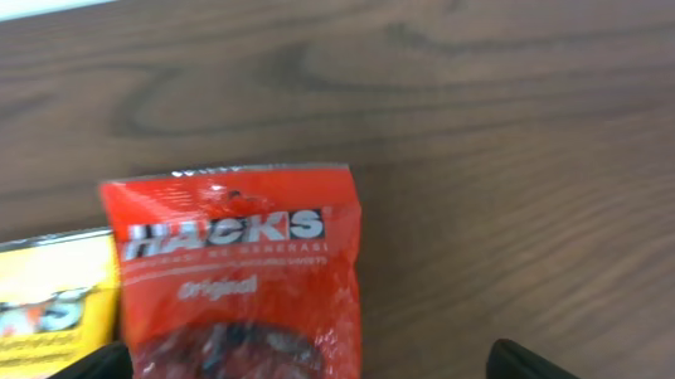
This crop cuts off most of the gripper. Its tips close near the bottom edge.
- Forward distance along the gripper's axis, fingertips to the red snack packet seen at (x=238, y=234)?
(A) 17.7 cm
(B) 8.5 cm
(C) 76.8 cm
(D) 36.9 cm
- B
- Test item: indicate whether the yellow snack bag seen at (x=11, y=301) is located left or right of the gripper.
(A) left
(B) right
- A
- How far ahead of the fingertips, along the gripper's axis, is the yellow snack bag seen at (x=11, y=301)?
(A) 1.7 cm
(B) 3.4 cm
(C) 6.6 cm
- C
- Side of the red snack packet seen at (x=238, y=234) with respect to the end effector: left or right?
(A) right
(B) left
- B
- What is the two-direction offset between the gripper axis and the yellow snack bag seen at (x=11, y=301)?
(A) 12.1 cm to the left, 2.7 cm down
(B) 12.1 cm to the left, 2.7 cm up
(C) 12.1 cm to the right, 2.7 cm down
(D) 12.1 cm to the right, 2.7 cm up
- A
